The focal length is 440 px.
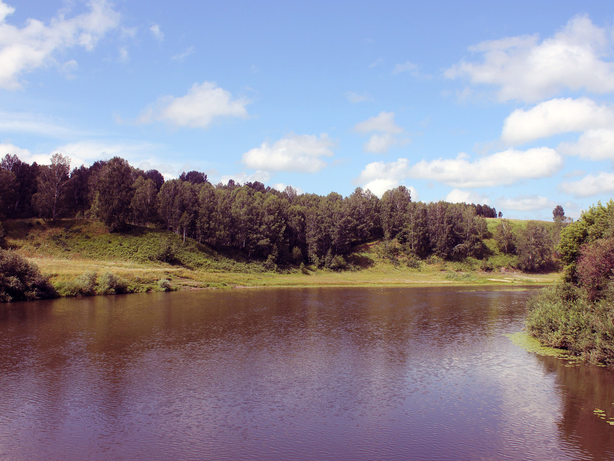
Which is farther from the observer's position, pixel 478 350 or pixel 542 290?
pixel 542 290

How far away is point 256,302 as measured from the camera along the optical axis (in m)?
56.2

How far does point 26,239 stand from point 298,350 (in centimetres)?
7184

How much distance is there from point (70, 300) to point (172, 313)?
18.5m

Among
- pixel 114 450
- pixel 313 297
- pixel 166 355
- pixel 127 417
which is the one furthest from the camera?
pixel 313 297

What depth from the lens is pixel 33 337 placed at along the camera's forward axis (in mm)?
33093

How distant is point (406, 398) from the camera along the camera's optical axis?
66.6 ft

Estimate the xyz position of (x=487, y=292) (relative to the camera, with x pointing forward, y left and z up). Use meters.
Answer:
(71.81, -29.92, -10.29)

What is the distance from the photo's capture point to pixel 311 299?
61113 millimetres

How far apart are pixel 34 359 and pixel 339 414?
1953 cm

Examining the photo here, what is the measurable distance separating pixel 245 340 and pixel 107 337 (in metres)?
10.3

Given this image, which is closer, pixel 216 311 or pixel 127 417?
pixel 127 417

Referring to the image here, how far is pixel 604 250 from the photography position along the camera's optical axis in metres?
26.0

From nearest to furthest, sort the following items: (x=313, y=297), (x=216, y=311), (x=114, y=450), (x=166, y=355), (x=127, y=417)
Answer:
(x=114, y=450), (x=127, y=417), (x=166, y=355), (x=216, y=311), (x=313, y=297)

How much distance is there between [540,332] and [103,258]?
73.4 meters

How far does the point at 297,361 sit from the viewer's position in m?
26.9

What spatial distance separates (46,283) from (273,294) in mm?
29865

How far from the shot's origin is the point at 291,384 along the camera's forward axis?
22.4 m

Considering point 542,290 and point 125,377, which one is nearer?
point 125,377

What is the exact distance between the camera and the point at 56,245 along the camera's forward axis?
81475 mm

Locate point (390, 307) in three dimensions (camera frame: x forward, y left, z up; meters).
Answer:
(52.03, -10.02, -9.20)

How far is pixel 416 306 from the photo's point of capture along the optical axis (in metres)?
52.2

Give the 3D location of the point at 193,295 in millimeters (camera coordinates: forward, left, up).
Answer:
(63664, 16260, -9340)
